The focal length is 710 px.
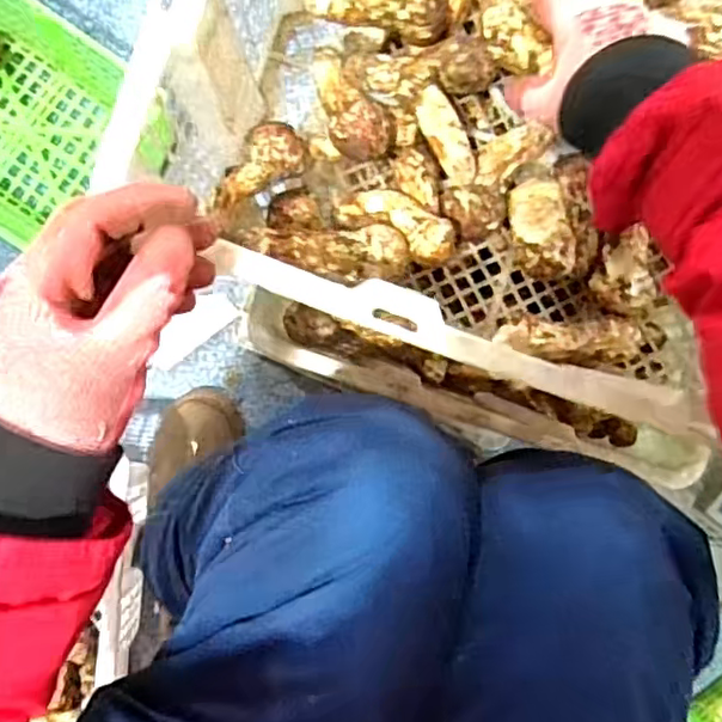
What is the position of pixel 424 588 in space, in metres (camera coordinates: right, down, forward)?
(0.033, 0.117, 0.364)

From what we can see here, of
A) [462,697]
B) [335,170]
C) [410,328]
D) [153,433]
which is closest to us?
[410,328]

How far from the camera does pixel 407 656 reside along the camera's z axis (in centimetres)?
36.6

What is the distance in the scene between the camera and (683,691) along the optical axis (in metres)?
0.362

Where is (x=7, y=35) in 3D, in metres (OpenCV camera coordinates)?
(-0.405, -0.373, 0.814)

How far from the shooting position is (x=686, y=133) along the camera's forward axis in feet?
1.053

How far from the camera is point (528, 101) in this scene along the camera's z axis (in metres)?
0.441

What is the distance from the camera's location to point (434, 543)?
36.3 cm

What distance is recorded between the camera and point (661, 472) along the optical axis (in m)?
0.523

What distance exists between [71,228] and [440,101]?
10.85 inches

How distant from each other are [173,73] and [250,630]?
0.927 ft

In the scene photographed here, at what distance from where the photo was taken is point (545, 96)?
42.9cm

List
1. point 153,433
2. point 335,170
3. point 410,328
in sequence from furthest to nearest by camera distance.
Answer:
1. point 153,433
2. point 335,170
3. point 410,328

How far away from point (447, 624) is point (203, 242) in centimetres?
23.2

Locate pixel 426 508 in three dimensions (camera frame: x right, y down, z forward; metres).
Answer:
(0.033, 0.076, 0.364)

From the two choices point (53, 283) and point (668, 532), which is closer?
point (53, 283)

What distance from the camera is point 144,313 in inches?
10.85

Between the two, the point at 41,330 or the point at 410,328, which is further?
the point at 410,328

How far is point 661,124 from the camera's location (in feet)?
1.079

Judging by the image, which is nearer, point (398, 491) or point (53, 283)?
point (53, 283)

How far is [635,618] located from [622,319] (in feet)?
0.715

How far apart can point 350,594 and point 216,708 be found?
0.300 ft

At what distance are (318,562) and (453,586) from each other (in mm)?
77
